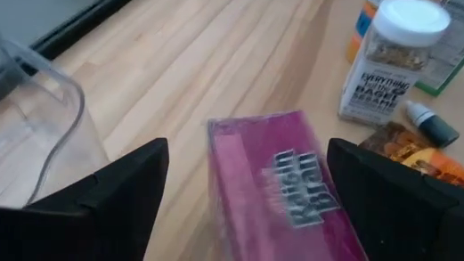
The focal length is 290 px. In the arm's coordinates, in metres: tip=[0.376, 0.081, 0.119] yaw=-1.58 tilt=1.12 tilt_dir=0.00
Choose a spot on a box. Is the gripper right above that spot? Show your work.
Box: at (280, 181)
Where the gripper would land: (249, 164)
Gap right in the image ≈ 0.011 m
Gap up in the image ≈ -0.007 m
Image right, in the arm's axes = (cos(yaw), sin(yaw)) = (cos(-1.58), sin(-1.58)) = (-0.009, -1.000)
Image up, in the arm's axes = (-sin(yaw), cos(yaw)) = (1.000, -0.009)
Move = gap right × image right + gap up × image up = 0.011 × (-0.009, -1.000) + (-0.007) × (1.000, -0.009) = (-0.007, -0.011) m
Goal = tip + move = (0.376, 0.081) + (-0.007, -0.011) = (0.369, 0.070) m
Distance to move = √((-0.007)² + (-0.011)²) = 0.013 m
Lined up (within 0.02 m)? 0.013 < 0.02, so yes
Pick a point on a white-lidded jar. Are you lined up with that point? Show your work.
White-lidded jar: at (391, 56)
Where the gripper would land: (249, 164)
Gap right in the image ≈ 0.109 m
Gap up in the image ≈ 0.105 m
Image right, in the arm's axes = (cos(yaw), sin(yaw)) = (cos(-1.58), sin(-1.58)) = (-0.009, -1.000)
Image up, in the arm's axes = (-sin(yaw), cos(yaw)) = (1.000, -0.009)
Move = gap right × image right + gap up × image up = 0.109 × (-0.009, -1.000) + 0.105 × (1.000, -0.009) = (0.104, -0.110) m
Goal = tip + move = (0.376, 0.081) + (0.104, -0.110) = (0.480, -0.029) m
Distance to move = √(0.104² + (-0.110)²) = 0.151 m
Lined up (within 0.02 m)? 0.151 ≥ 0.02, so no
